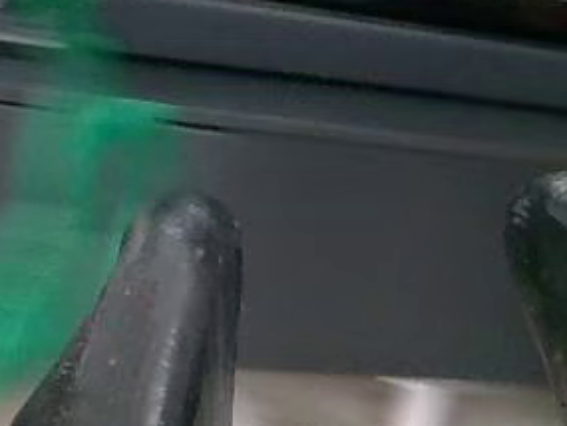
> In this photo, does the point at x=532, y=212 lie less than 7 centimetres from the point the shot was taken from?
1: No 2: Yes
1
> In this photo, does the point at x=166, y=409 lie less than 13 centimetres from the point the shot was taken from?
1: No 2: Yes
2
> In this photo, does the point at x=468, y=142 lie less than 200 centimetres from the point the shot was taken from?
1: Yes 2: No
1
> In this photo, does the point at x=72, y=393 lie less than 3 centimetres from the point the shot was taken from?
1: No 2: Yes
1
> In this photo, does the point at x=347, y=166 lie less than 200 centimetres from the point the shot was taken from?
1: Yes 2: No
1
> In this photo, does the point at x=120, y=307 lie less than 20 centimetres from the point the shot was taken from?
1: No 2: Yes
2
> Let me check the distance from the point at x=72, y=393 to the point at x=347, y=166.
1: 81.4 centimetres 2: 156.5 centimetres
1
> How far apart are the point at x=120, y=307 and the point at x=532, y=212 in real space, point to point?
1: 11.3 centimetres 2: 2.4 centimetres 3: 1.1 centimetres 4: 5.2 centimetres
4
